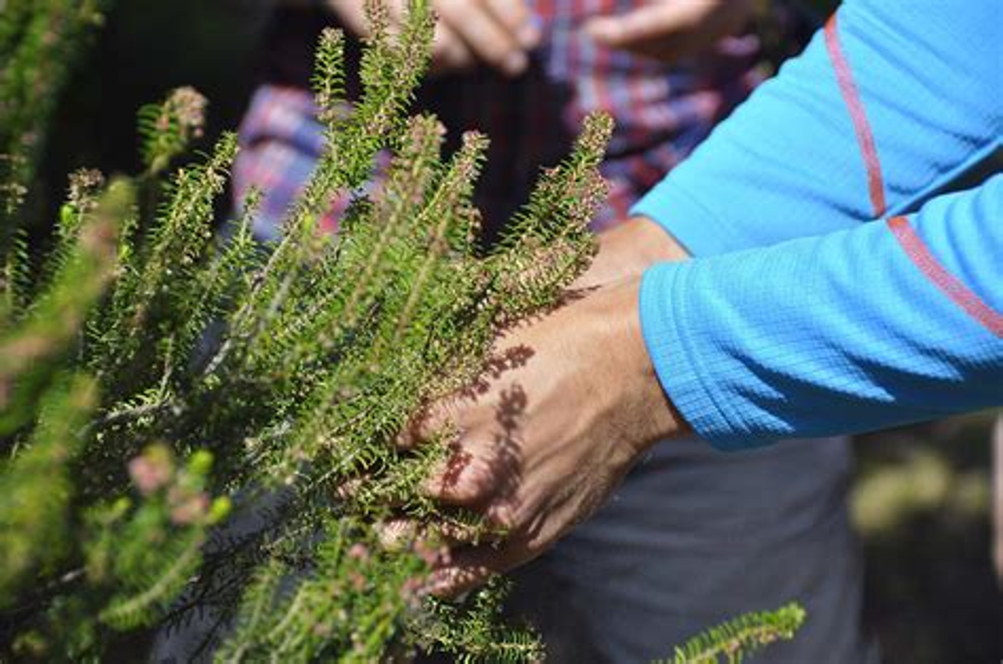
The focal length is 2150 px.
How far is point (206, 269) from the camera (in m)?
0.861
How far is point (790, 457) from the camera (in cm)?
138.4
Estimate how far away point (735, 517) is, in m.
1.332
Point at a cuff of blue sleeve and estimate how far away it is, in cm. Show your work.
Position in the image: (682, 356)
Endpoints: (648, 269), (720, 449)
Span in pixels = √((720 - 648)² + (449 - 269)²) = 194 px
Real span ≈ 8.5 cm
Depth = focal length · real span / span in pixels = 2150 · 8.5 / 194 = 94.2 cm
